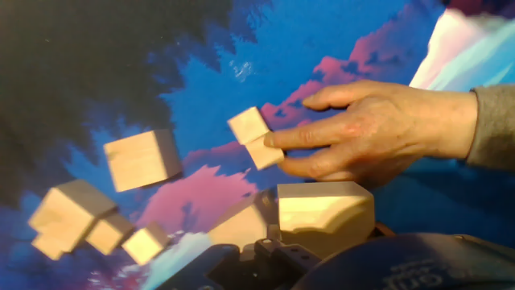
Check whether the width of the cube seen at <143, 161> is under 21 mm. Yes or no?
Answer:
No.
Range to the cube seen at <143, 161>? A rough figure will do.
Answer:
The depth is 35 cm.
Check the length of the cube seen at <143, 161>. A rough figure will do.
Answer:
Maybe 7 cm.
